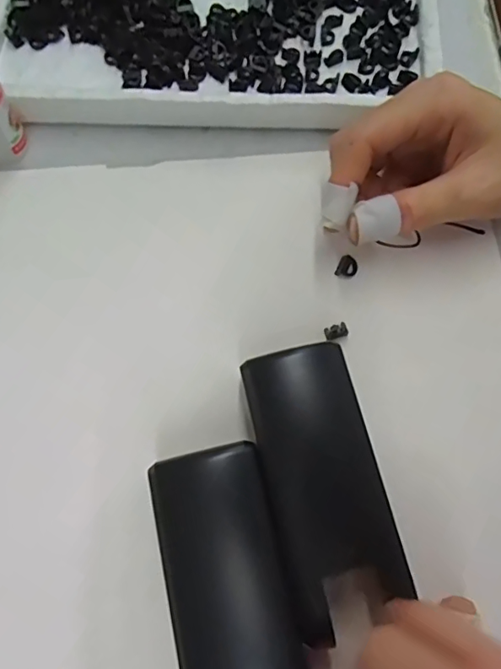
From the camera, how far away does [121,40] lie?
271mm

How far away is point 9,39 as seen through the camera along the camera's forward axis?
278 millimetres

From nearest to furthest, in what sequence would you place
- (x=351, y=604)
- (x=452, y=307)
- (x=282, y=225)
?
(x=351, y=604)
(x=452, y=307)
(x=282, y=225)

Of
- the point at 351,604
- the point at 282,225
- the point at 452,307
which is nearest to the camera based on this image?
the point at 351,604

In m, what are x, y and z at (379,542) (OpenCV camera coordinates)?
(0.048, 0.076, 0.175)

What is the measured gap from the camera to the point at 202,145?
0.27 metres

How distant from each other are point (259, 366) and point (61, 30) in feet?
0.76

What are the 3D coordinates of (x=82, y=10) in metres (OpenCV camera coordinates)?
(-0.095, -0.184, 0.279)

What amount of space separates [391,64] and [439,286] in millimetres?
129

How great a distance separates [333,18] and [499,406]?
9.08 inches

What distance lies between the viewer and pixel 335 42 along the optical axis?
0.894ft

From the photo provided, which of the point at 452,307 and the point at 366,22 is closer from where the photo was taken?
the point at 452,307

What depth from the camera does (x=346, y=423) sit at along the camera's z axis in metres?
0.19

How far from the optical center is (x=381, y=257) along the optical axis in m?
0.24

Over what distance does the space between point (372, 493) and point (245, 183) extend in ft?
0.56

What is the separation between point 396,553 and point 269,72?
24.0cm

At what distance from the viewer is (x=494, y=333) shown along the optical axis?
229 millimetres

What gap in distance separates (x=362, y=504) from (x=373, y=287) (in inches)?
4.12

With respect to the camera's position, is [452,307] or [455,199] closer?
[455,199]

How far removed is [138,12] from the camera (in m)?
0.28

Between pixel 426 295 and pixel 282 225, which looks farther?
pixel 282 225

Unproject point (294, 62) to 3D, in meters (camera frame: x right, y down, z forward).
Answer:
(0.025, -0.149, 0.267)

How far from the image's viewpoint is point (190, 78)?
26.7 cm
